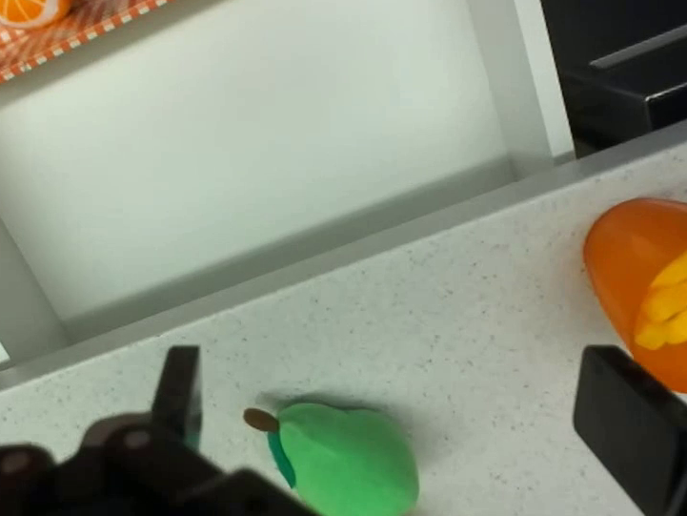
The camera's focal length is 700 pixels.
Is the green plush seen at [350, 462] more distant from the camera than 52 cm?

no

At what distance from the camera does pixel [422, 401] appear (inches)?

roughly 15.8 in

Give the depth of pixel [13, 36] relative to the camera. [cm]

roughly 42.3 cm

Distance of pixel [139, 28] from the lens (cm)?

roughly 45.0 cm

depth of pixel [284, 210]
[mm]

roughly 507 mm

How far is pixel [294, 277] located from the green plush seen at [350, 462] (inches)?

roughly 3.9 in

